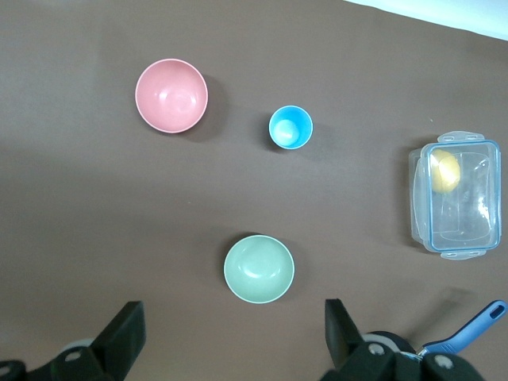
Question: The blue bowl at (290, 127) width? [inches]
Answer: About 3.2 in across.

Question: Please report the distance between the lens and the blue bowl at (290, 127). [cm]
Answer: Roughly 60.9 cm from the viewpoint.

